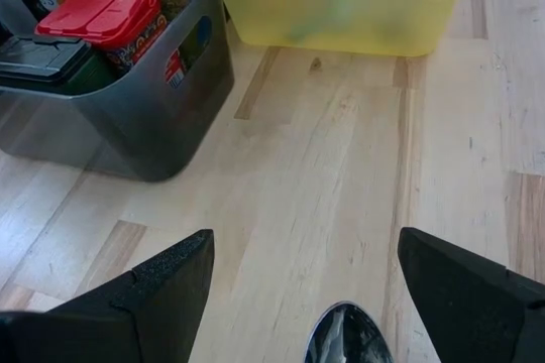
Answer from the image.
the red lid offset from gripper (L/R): 10.2 cm left
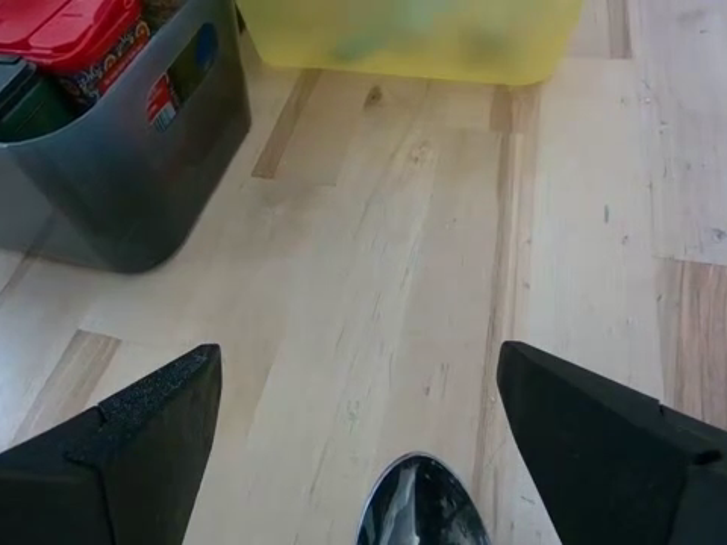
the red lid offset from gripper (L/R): 10.2 cm left
